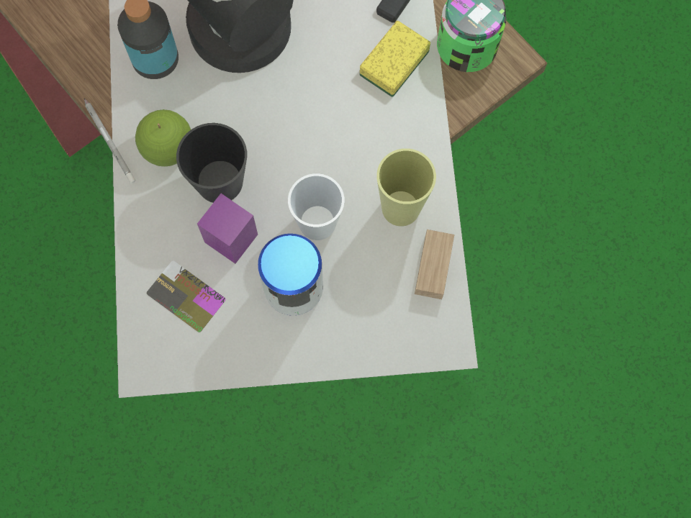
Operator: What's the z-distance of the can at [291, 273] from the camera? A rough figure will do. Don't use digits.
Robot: one hundred twenty-one centimetres
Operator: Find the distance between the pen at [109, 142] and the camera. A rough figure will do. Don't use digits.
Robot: one hundred thirty-six centimetres
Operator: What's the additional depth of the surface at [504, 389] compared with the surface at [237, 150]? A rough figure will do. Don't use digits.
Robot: ninety-two centimetres
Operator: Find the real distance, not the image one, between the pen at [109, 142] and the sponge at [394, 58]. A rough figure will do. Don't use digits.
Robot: thirty-nine centimetres
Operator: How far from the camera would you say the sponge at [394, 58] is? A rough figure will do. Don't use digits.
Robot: one hundred thirty-eight centimetres
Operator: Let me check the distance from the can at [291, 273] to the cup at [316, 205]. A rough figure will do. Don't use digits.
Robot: sixteen centimetres
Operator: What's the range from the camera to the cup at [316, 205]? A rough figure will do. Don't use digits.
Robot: one hundred thirty-four centimetres
